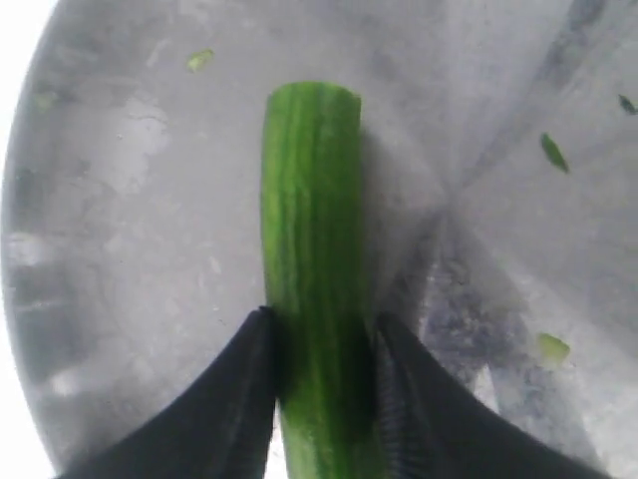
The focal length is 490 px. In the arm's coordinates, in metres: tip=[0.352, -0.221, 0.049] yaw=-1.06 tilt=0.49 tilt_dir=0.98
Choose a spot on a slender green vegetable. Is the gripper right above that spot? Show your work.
Slender green vegetable: at (311, 259)
Where the gripper would land: (324, 348)
Offset right in the picture: about -0.001 m
Offset up in the picture: about 0.021 m
Picture right, in the arm's axes = (cos(yaw), sin(yaw)) = (cos(-1.06), sin(-1.06)) = (0.489, -0.872)
Picture up, in the arm's axes = (-sin(yaw), cos(yaw)) = (0.872, 0.489)
Move = offset right * picture right + offset up * picture up = -0.001 * (0.489, -0.872) + 0.021 * (0.872, 0.489) = (0.018, 0.011) m
Goal = tip + move = (0.352, -0.221) + (0.018, 0.011) = (0.370, -0.210) m
Length of the move = sqrt(0.018^2 + 0.011^2) = 0.021 m
Lined up (within 0.02 m)? 0.021 >= 0.02, so no
